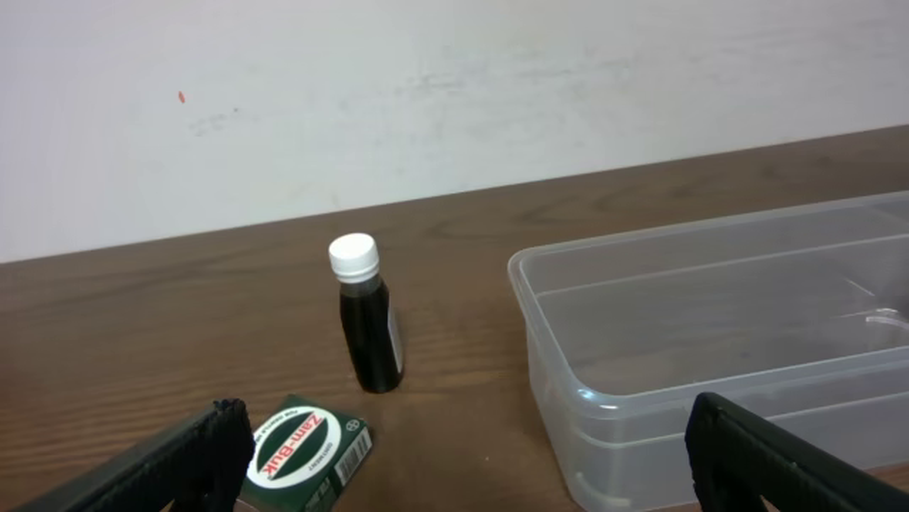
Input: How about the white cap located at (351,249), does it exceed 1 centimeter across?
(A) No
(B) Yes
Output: (B) Yes
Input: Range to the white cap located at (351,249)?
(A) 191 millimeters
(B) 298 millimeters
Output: (B) 298 millimeters
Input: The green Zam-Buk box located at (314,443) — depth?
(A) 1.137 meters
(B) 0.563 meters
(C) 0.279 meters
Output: (C) 0.279 meters
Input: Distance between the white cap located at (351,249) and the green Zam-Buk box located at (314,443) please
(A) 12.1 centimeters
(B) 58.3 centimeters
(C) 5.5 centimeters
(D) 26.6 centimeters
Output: (A) 12.1 centimeters
